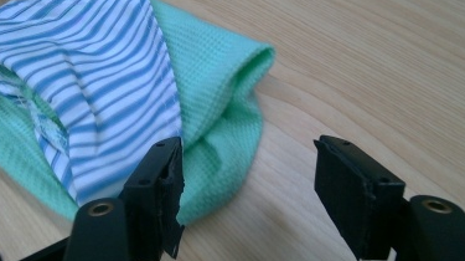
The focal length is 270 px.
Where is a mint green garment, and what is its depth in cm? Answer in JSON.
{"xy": [222, 61], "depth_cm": 12.0}
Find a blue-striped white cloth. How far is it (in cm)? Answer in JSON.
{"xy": [71, 50], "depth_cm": 13.9}
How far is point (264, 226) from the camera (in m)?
0.123
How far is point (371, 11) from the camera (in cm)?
20.1
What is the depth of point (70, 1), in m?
0.163
